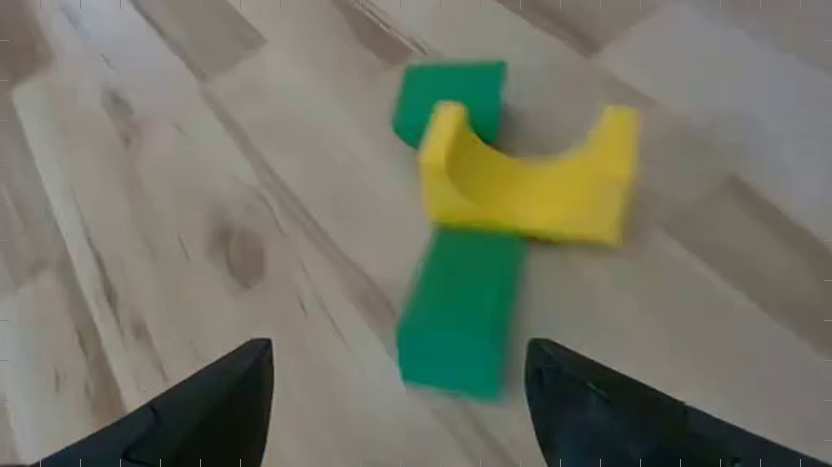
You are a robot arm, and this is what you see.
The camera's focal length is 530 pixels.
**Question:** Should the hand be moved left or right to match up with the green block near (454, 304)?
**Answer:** right

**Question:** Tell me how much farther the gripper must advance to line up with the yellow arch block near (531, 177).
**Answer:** 7.8 cm

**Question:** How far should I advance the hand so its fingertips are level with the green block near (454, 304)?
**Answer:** 4.6 cm

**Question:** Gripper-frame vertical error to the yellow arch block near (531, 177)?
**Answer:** up by 2.6 cm

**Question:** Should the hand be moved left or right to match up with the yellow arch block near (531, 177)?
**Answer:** right

